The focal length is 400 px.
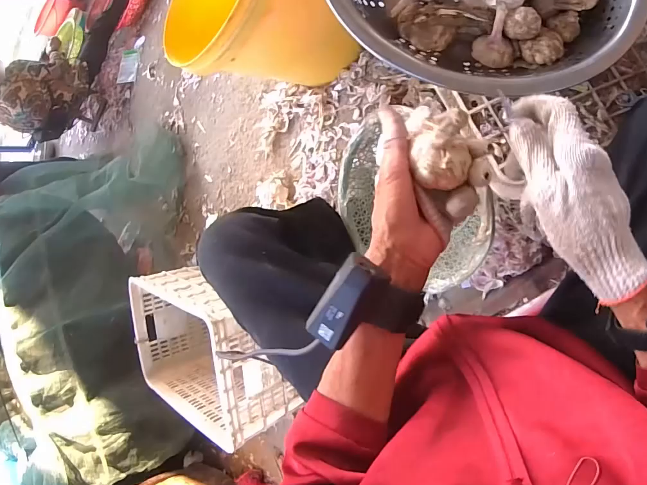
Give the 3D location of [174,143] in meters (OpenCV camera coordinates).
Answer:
(-0.572, -0.376, 1.377)

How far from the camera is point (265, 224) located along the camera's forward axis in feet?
1.66

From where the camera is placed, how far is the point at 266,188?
1.04 metres

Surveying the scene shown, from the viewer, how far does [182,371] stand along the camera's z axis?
126.8 centimetres

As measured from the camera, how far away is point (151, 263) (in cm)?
169.9

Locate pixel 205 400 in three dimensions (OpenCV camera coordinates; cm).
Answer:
(-37.3, 44.4, 108.1)

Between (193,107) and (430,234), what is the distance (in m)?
1.34

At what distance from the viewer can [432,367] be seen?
1.076 ft

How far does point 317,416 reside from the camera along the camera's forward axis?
12.40 inches

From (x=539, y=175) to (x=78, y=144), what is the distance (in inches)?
106.08

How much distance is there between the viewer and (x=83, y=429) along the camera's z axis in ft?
3.85

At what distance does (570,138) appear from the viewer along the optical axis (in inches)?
8.39

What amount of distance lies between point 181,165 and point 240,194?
42.2 cm

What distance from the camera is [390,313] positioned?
1.001 feet

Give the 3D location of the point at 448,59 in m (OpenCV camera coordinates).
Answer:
(0.137, -0.230, 0.431)
